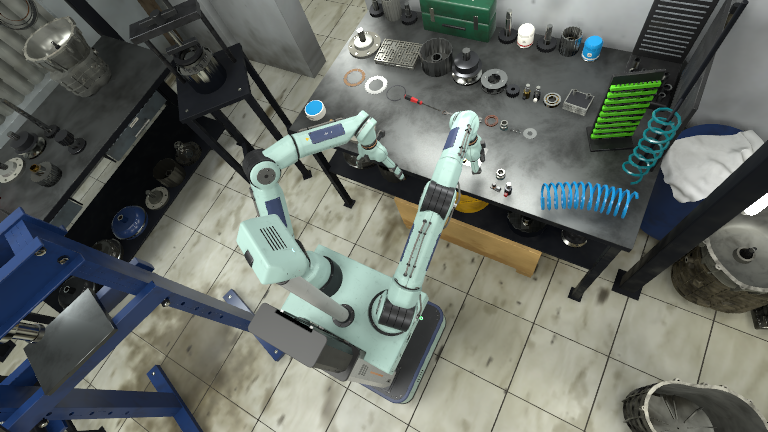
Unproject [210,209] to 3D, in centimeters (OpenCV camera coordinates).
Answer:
(-131.8, -4.9, 316.4)

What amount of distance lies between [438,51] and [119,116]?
1.882 metres

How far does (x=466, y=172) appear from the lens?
180.7cm

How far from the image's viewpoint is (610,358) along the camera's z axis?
7.223 feet

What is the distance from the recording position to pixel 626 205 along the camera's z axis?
59.29 inches

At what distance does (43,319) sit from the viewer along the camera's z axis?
8.054 ft

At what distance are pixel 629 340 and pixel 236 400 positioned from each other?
2.270 metres

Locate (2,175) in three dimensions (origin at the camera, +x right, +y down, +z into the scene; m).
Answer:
(-2.200, -0.234, 2.402)

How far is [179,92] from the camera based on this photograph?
7.821 ft

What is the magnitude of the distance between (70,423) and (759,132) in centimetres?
402.1

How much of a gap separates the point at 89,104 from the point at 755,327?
154.30 inches

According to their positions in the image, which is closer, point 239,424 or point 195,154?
point 239,424

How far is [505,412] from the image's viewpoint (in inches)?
86.67

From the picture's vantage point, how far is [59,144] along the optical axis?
2.465m

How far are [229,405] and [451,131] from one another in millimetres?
2163

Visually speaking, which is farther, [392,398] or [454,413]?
[454,413]

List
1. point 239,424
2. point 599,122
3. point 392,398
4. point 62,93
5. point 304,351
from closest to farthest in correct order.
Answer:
point 304,351, point 599,122, point 392,398, point 239,424, point 62,93

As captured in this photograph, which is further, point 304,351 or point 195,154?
point 195,154

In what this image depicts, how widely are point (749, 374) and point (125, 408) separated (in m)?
3.131

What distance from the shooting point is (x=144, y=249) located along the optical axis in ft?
10.304

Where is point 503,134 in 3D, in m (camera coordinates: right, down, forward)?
(0.530, -0.361, 1.846)

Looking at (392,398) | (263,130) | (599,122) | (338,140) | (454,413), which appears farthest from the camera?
(263,130)

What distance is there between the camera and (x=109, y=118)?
8.089 ft
